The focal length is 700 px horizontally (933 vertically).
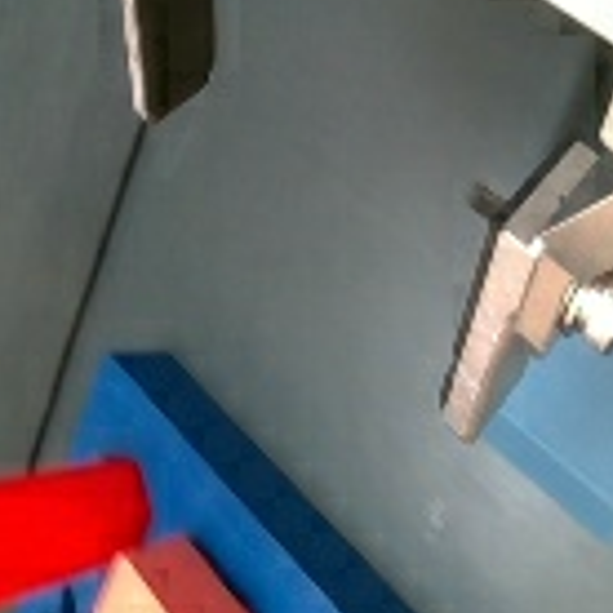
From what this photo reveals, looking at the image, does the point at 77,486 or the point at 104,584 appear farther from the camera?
the point at 104,584

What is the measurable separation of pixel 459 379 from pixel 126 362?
0.26m

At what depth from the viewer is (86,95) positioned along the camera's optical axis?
391 mm

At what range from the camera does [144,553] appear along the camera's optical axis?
0.29 m

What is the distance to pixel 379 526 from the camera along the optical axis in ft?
1.10

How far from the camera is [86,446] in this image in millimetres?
362

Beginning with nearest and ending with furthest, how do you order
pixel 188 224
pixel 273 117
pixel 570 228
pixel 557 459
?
pixel 570 228
pixel 557 459
pixel 273 117
pixel 188 224

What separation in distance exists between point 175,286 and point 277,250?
69 mm

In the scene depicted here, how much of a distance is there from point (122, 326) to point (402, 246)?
17.9 cm

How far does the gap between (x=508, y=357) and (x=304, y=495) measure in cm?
24.3

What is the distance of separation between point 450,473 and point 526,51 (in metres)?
0.14

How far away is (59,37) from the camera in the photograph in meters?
0.38

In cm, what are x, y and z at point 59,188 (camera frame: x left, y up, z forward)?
(14.4, 5.2, 40.1)

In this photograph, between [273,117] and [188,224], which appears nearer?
[273,117]

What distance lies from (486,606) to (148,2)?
247 mm

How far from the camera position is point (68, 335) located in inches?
16.77

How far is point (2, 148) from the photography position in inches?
15.21

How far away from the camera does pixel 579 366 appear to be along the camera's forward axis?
0.21 m

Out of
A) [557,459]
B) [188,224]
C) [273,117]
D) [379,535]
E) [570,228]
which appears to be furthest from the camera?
[188,224]

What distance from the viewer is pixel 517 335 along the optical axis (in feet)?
0.39

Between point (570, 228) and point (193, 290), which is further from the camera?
point (193, 290)

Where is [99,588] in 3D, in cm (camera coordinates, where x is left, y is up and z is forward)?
(10.8, -11.1, 35.3)

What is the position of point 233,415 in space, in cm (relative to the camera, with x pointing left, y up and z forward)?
(4.0, -4.5, 37.8)
